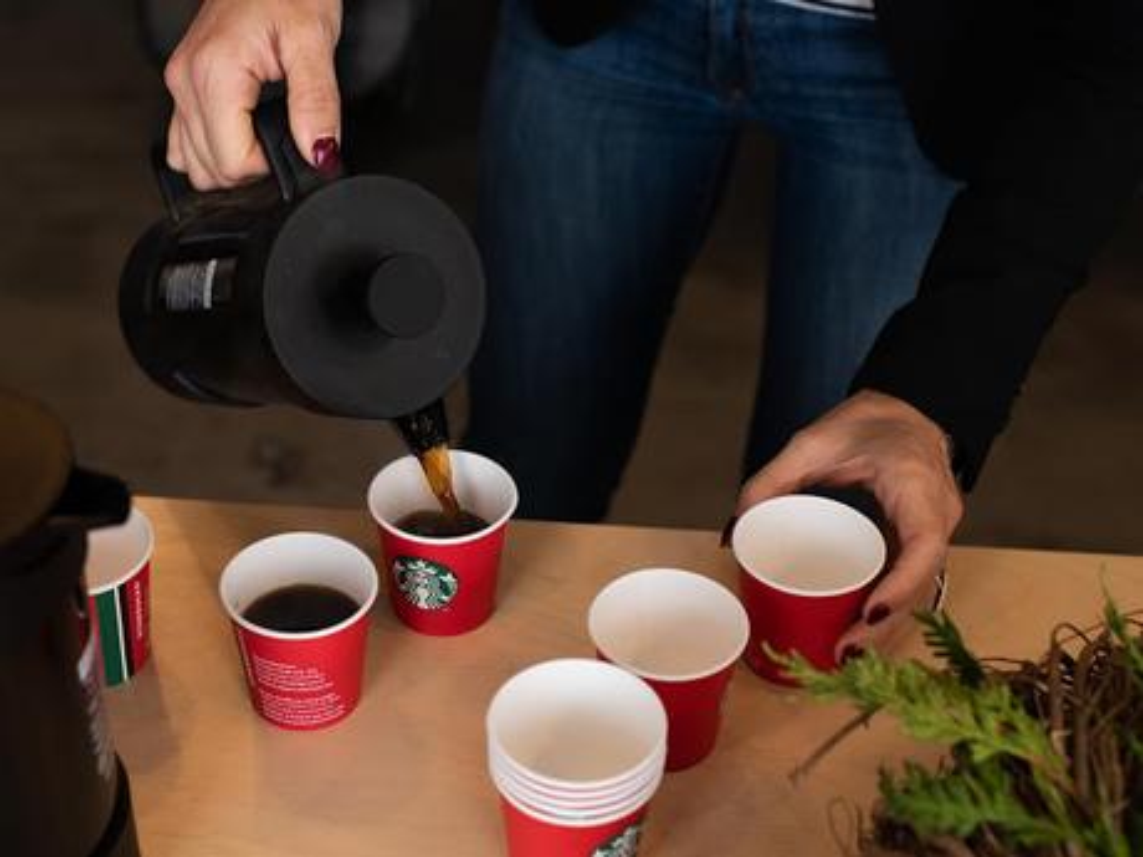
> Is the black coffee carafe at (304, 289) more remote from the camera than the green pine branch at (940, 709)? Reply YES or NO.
YES
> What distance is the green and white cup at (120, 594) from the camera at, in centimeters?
Its depth is about 96.3 centimeters.
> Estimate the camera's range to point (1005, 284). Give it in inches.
The depth is 42.7 inches.
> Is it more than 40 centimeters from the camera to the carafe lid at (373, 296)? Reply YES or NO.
YES
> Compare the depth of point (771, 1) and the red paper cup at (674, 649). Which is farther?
That would be point (771, 1).
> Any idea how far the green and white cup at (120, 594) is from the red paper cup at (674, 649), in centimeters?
The distance is about 23.9 centimeters.
